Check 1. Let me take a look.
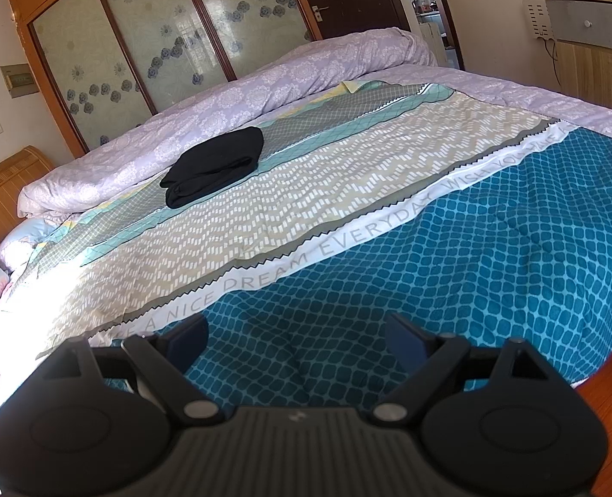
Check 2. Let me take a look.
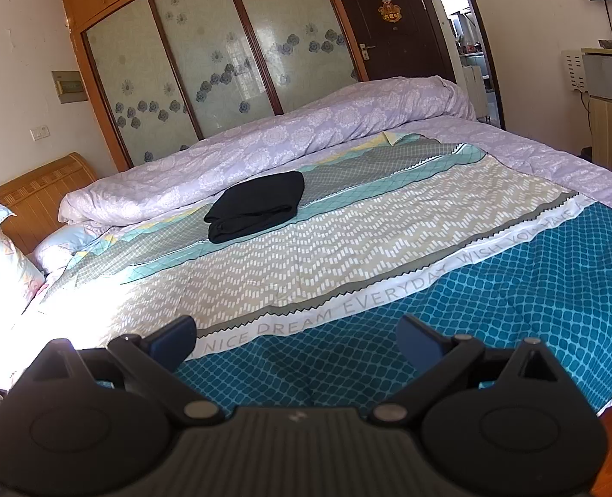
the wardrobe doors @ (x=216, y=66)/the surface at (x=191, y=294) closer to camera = surface at (x=191, y=294)
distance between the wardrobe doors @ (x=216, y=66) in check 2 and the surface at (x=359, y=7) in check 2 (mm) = 1185
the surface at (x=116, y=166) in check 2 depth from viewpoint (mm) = 2239
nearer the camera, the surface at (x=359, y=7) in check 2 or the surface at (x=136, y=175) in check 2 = surface at (x=136, y=175) in check 2
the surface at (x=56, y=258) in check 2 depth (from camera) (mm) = 971
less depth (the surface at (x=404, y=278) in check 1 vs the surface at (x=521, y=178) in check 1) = surface at (x=404, y=278) in check 1
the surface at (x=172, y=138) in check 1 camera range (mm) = 1055
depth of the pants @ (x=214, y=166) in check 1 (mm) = 623
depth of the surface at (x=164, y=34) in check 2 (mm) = 1837
